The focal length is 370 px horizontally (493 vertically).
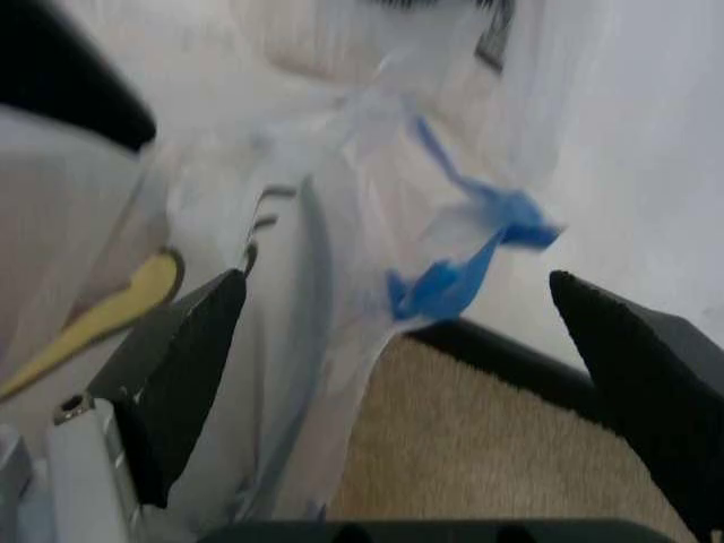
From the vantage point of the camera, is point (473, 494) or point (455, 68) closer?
point (455, 68)

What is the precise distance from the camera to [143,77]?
0.43 m

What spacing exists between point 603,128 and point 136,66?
486 mm

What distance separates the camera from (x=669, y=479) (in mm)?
81

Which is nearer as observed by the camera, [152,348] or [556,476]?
[152,348]

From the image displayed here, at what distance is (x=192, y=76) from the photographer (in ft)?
1.34

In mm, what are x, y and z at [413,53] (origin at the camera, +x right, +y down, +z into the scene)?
(46, -135, 304)

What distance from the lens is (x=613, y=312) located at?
0.313ft

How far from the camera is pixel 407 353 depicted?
1.505 feet

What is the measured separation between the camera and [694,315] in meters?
0.34

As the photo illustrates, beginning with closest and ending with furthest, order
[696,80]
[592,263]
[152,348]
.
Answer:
[152,348] < [696,80] < [592,263]

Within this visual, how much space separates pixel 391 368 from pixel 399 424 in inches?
2.18

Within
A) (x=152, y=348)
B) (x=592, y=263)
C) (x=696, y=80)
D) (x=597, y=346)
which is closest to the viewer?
(x=152, y=348)

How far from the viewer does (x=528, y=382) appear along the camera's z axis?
1.457 ft

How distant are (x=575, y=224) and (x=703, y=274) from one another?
0.11 meters

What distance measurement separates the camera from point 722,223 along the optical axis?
29.9 cm

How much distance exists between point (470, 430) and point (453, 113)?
0.26 m

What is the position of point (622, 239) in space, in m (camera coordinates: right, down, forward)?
(0.242, -0.022, 0.332)

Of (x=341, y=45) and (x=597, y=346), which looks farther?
(x=341, y=45)

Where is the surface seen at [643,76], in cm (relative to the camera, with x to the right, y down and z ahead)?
(21.3, -10.8, 27.1)

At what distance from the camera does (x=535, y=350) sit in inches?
16.78

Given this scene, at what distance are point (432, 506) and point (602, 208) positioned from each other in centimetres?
26.2

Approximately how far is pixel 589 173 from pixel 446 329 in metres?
0.20
